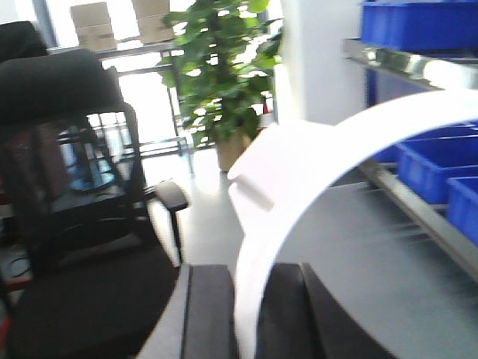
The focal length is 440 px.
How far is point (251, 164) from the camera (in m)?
0.148
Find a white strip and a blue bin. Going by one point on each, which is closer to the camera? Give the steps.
White strip: pixel (260, 193), depth ≈ 13.5 cm
Blue bin: pixel (395, 26), depth ≈ 164.8 cm
Depths: 13.5 < 164.8
Closer: white strip
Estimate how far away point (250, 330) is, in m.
0.087
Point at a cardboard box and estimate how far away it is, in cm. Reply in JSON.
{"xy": [154, 31], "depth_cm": 267.5}
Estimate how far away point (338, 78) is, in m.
2.309
